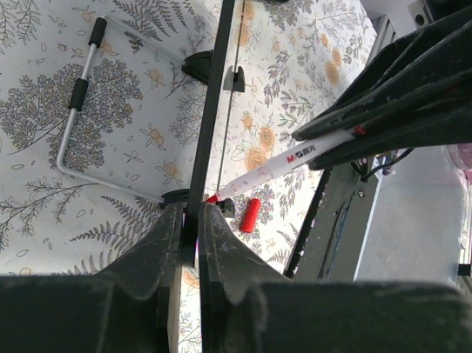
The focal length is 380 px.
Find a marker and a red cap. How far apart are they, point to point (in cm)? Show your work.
Marker: at (284, 163), depth ≈ 18.3 cm
Red cap: at (253, 206), depth ≈ 42.2 cm
Offset across the image ≈ 5.0 cm
Depth offset = 42.2 - 18.3 = 23.9 cm
Distance = √(offset across the image² + depth offset²) = √(5.0² + 23.9²) = 24.4 cm
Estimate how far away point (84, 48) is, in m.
0.323
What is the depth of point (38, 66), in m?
0.295
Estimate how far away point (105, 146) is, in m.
0.322
